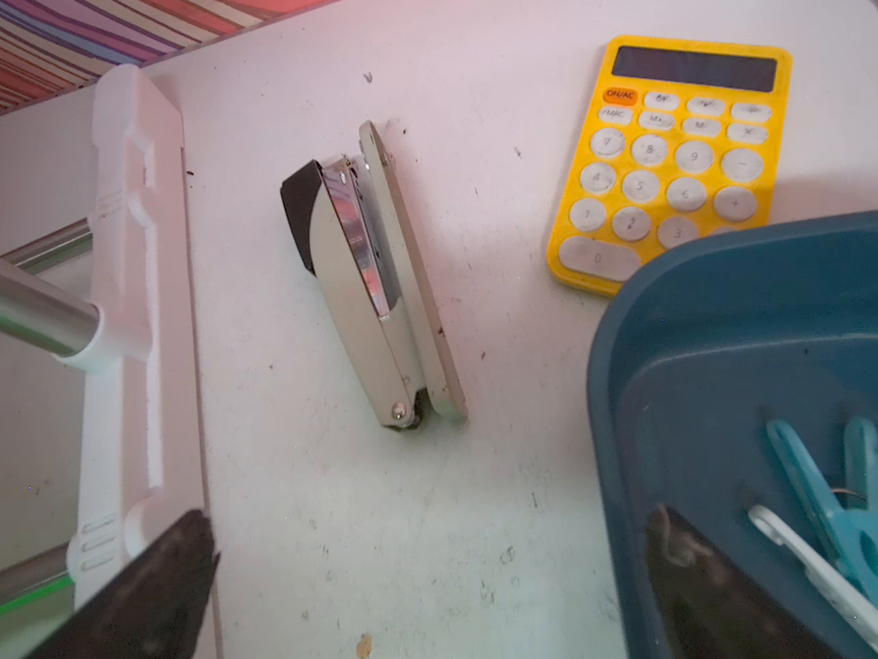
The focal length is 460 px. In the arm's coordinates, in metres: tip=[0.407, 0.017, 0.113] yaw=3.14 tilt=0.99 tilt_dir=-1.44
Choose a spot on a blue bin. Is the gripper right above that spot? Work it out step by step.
Blue bin: pixel (784, 293)
Where the gripper would land: (477, 545)
Error right in the picture ≈ 0.118 m
Error up in the picture ≈ 0.074 m
Picture right, in the arm's axes = (cos(yaw), sin(yaw)) = (cos(3.14), sin(3.14)) = (-1.000, 0.002)
Picture up, in the arm's axes = (-sin(yaw), cos(yaw)) = (-0.002, -1.000)
Move = error right × picture right + error up × picture up = 0.118 × (-1.000, 0.002) + 0.074 × (-0.002, -1.000) = (-0.118, -0.074) m
Target = tip + move = (0.407, 0.017) + (-0.118, -0.074) = (0.289, -0.057) m
Length of the move = √((-0.118)² + (-0.074)²) = 0.139 m
Lined up (within 0.02 m)? 0.139 ≥ 0.02, so no
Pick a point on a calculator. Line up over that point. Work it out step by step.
Calculator: pixel (685, 150)
Where the gripper would land: (477, 545)
Error right in the picture ≈ 0.110 m
Error up in the picture ≈ 0.154 m
Picture right, in the arm's axes = (cos(yaw), sin(yaw)) = (cos(3.14), sin(3.14)) = (-1.000, 0.002)
Picture up, in the arm's axes = (-sin(yaw), cos(yaw)) = (-0.002, -1.000)
Move = error right × picture right + error up × picture up = 0.110 × (-1.000, 0.002) + 0.154 × (-0.002, -1.000) = (-0.110, -0.154) m
Target = tip + move = (0.407, 0.017) + (-0.110, -0.154) = (0.297, -0.137) m
Length of the move = √((-0.110)² + (-0.154)²) = 0.189 m
Lined up already (within 0.02 m)? 0.189 ≥ 0.02, so no
